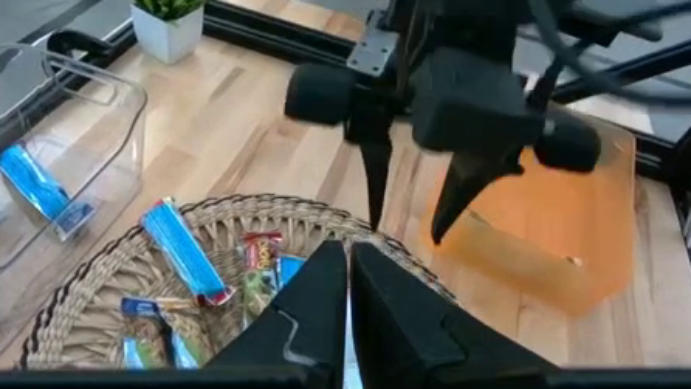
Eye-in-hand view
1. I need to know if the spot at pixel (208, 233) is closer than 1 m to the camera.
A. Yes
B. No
A
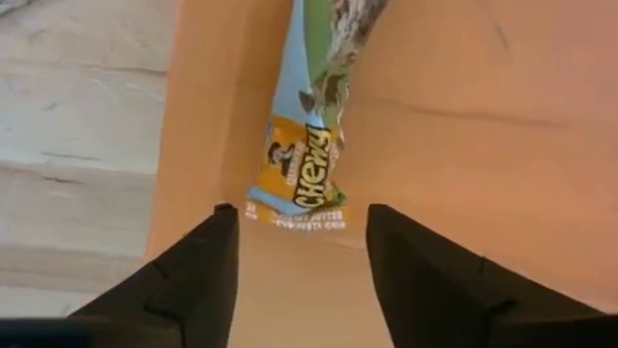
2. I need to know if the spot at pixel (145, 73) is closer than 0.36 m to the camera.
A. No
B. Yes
B
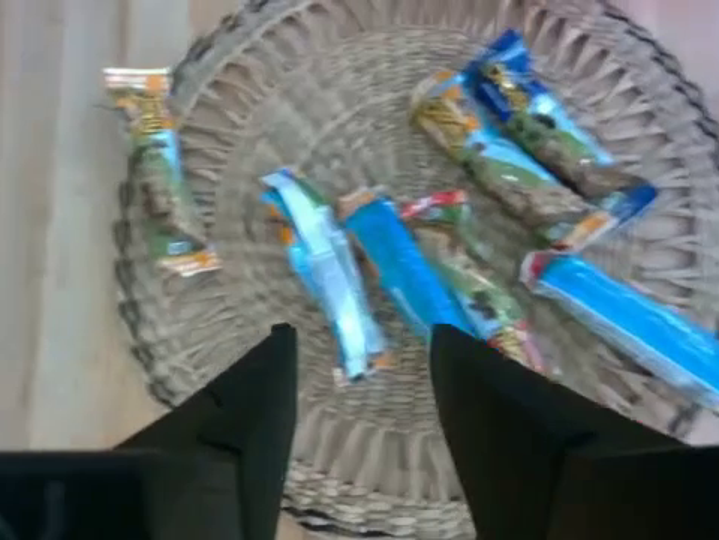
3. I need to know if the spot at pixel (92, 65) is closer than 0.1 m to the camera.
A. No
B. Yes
A
